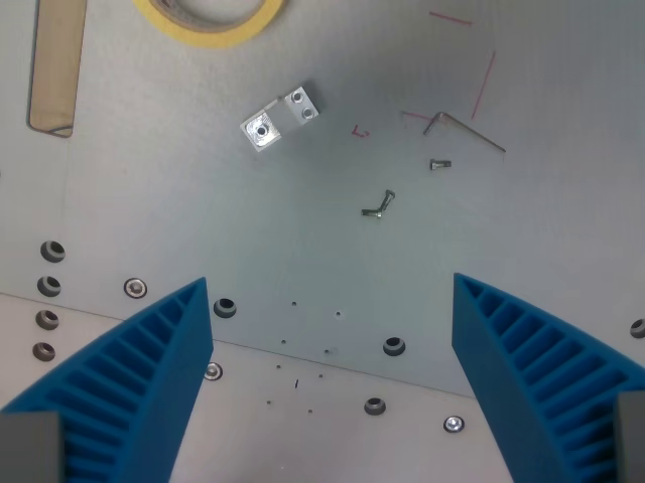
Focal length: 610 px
Input: Which is nearer in depth, the surface at (382, 462) or the spot at pixel (202, 201)?
Output: spot at pixel (202, 201)
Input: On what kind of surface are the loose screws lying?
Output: A smooth, grey, metallic-looking surface
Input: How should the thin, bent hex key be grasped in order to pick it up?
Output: Pinch it across its long arm
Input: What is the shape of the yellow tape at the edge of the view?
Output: A round ring
Input: I need to know: is the surface at (535, 211) over 110 centimetres from the camera?
Output: No.
